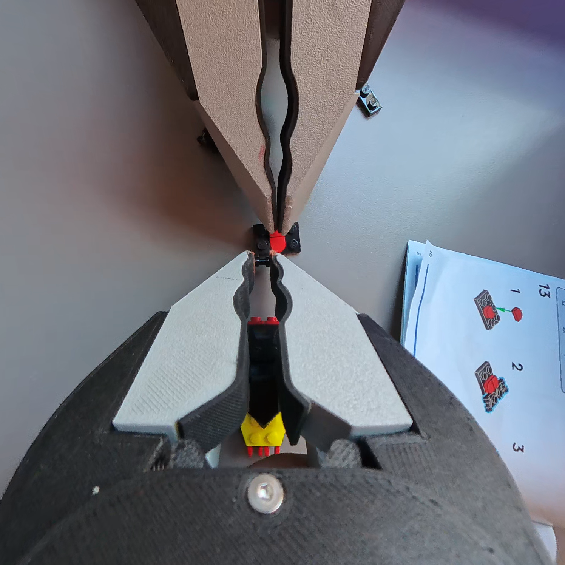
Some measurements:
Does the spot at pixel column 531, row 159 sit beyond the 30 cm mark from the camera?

No.

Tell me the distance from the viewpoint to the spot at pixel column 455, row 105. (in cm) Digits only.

18

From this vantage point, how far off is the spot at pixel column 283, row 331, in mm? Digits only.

92

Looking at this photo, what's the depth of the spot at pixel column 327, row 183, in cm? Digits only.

17

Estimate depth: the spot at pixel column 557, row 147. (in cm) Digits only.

18

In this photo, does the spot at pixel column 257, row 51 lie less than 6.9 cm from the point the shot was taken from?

No.

